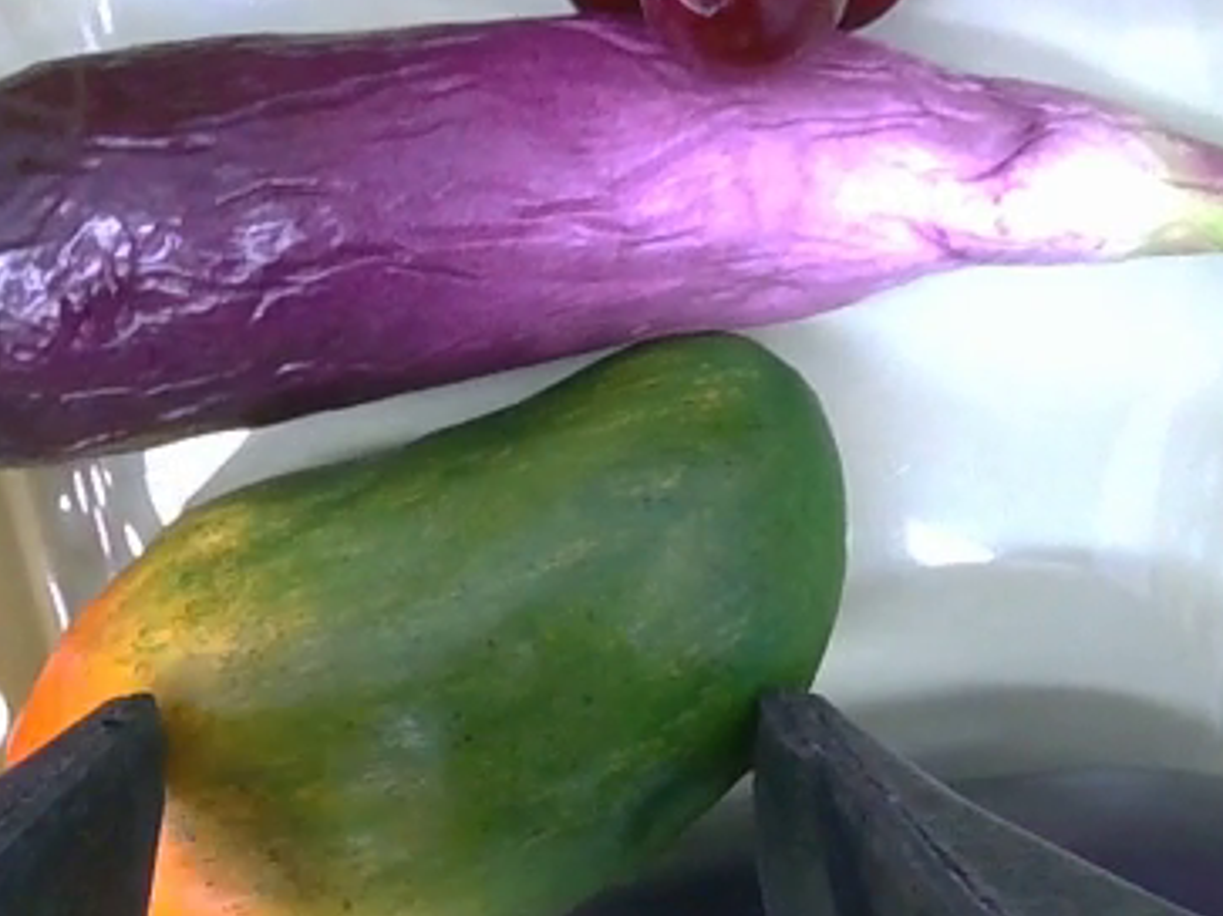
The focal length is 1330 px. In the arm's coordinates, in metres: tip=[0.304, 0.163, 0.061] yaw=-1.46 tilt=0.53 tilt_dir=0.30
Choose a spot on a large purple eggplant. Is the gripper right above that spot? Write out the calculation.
Large purple eggplant: pixel (149, 244)
Where the gripper would land: (477, 728)
Error right in the image: about -0.031 m
Error up in the image: about 0.055 m
Image right, in the arm's axes = (cos(yaw), sin(yaw)) = (cos(-1.46), sin(-1.46)) = (0.111, -0.994)
Image up, in the arm's axes = (-sin(yaw), cos(yaw)) = (0.994, 0.111)
Move = error right * image right + error up * image up = -0.031 * (0.111, -0.994) + 0.055 * (0.994, 0.111) = (0.051, 0.037) m
Goal = tip + move = (0.304, 0.163) + (0.051, 0.037) = (0.355, 0.200) m
Distance to move = sqrt(0.051^2 + 0.037^2) = 0.063 m
Lined up (within 0.02 m)? 0.063 >= 0.02, so no
